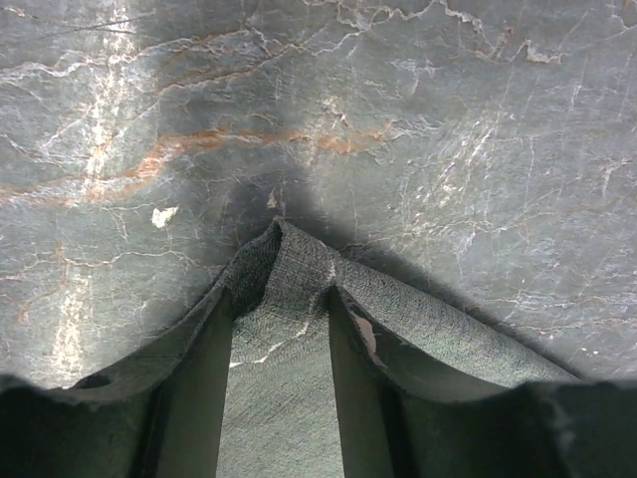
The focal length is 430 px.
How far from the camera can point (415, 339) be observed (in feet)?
0.614

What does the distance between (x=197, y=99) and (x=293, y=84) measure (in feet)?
0.095

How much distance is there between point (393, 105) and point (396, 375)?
0.095m

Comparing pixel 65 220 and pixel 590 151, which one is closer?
pixel 65 220

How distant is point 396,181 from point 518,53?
0.178 feet

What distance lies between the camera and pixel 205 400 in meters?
0.090

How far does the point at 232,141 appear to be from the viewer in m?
0.136

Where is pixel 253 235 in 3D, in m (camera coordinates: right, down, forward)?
(-0.025, -0.001, 0.159)

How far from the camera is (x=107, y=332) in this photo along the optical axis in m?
0.172

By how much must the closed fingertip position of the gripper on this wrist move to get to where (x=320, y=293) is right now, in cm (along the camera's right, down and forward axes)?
(1.5, 0.0, 0.3)

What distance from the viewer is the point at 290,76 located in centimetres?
12.8

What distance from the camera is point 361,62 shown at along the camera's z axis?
13.1 cm

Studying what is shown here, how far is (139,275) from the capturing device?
0.520 feet

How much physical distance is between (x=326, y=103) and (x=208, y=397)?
0.092 metres

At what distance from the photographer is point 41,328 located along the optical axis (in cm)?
16.3

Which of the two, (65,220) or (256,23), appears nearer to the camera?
(256,23)

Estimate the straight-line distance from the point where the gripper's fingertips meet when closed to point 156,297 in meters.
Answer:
0.054

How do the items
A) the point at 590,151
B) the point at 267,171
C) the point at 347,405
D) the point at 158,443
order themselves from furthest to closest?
the point at 590,151, the point at 267,171, the point at 347,405, the point at 158,443

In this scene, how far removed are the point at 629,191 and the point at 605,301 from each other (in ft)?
0.225

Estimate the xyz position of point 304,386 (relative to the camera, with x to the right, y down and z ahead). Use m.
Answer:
(-0.008, 0.075, 0.219)

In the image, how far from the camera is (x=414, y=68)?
5.32 inches

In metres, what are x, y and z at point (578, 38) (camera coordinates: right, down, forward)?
(0.082, -0.063, 0.141)

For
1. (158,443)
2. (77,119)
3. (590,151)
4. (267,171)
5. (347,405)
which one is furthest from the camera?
(590,151)

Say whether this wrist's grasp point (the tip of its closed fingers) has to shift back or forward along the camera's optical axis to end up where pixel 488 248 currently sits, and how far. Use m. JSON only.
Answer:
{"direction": "forward", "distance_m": 0.040}

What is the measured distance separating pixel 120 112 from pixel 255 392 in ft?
0.488

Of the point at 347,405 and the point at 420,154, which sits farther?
the point at 420,154

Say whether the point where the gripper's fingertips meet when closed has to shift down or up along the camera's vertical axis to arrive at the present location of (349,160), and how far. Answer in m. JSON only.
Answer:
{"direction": "up", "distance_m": 0.046}
